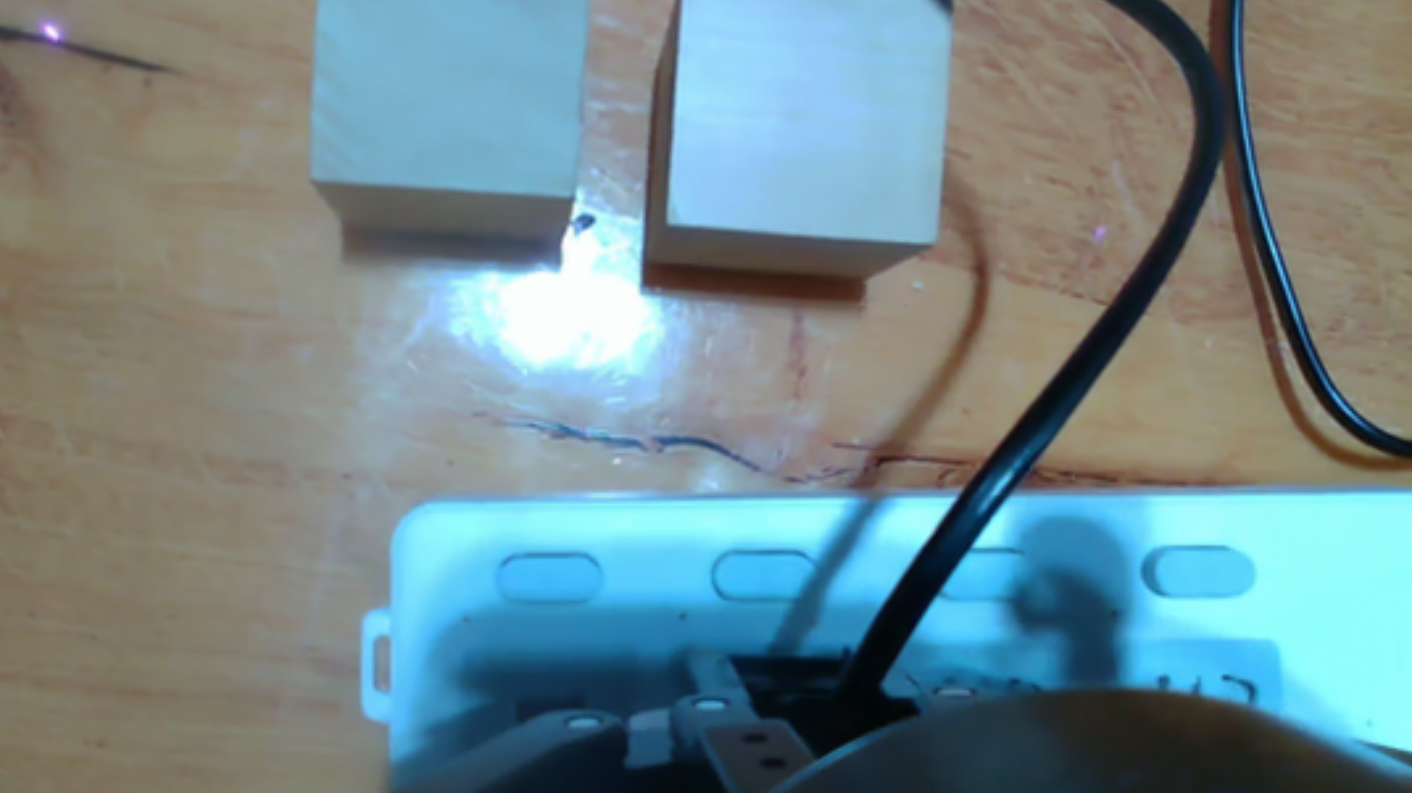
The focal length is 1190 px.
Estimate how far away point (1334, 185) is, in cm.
27.2
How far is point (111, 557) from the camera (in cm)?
25.8
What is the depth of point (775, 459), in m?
0.27
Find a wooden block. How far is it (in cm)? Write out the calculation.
Pixel: (454, 3)
Edge pixels: (313, 72), (582, 87)
Size in pixels = sqrt((582 - 313)**2 + (87 - 72)**2) = 269 px
True size ~ 4.8 cm
Distance = focal length * true size / size in pixels = 1190 * 4.8 / 269 = 21.2 cm
